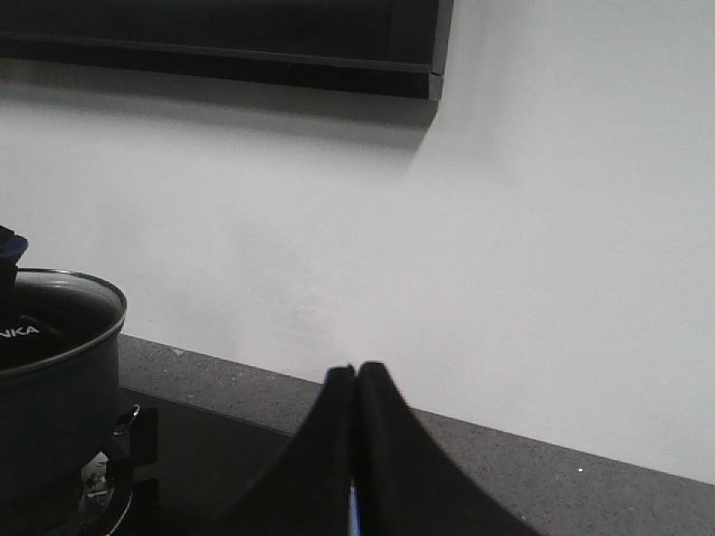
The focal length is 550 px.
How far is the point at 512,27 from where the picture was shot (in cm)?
46.7

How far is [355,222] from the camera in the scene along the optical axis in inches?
21.76

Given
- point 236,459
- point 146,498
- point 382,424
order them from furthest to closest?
point 236,459, point 146,498, point 382,424

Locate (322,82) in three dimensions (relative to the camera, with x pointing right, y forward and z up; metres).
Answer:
(-0.033, 0.463, 0.147)

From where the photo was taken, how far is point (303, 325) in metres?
0.589

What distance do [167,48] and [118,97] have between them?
0.140 metres

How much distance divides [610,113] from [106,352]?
427mm

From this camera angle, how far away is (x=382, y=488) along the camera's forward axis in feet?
0.232

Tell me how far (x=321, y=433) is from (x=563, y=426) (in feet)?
1.682

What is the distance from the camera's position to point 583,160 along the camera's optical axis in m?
0.477

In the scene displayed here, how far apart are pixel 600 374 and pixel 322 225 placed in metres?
0.303

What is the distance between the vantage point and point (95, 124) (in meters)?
0.615

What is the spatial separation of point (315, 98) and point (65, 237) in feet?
1.183

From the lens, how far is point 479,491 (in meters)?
0.068

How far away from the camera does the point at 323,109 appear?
538 mm

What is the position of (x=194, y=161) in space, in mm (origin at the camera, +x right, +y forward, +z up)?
(-179, 590, 102)

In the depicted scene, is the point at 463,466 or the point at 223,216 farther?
the point at 223,216

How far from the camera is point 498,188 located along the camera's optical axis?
0.506 m

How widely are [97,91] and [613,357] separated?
597mm

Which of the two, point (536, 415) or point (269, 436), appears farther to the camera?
point (536, 415)

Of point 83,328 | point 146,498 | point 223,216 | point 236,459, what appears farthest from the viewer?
point 223,216

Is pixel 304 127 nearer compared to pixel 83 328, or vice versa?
pixel 83 328

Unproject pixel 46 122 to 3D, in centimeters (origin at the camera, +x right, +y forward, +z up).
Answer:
(-36.2, 63.4, 15.4)
